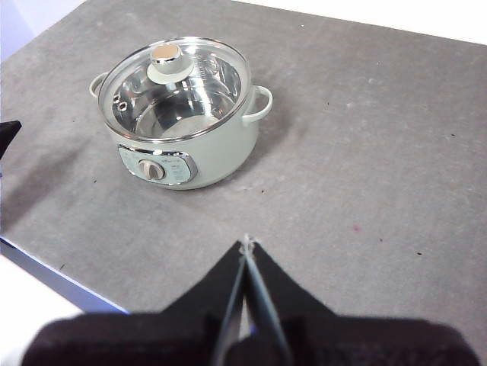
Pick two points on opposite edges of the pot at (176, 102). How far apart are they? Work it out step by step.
Actual span ≈ 21.9 cm
Edge pixels: (117, 145), (249, 79)
Span in the image = √((249 - 117)² + (145 - 79)²) = 148 px
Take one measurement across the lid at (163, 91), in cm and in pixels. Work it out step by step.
Actual span ≈ 23.1 cm
Edge pixels: (99, 103), (250, 77)
Span in the image = √((250 - 99)² + (103 - 77)²) = 153 px
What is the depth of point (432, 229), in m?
0.497
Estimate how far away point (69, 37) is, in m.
0.869
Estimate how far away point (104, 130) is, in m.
0.675
